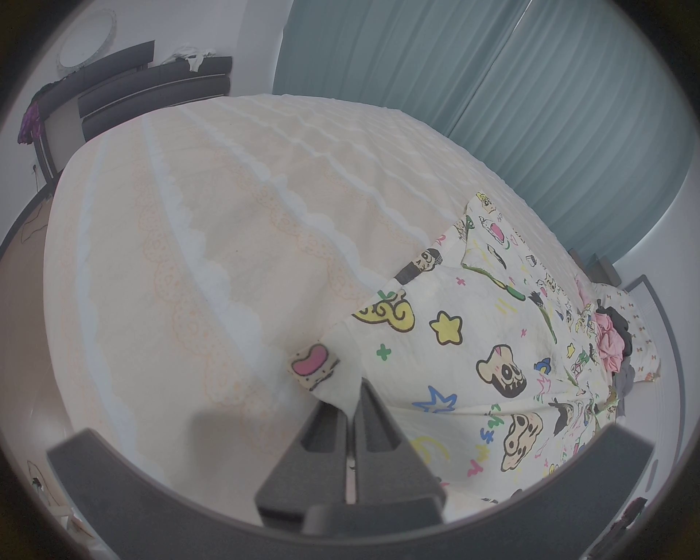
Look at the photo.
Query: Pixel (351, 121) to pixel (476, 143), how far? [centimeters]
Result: 112.2
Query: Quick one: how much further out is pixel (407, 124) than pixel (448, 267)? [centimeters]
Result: 45.3
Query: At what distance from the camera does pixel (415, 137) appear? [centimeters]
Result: 46.2
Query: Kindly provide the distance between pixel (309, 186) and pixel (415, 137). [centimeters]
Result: 51.5
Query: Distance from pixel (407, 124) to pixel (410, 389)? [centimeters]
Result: 86.8
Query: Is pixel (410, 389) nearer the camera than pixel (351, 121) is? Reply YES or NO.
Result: YES
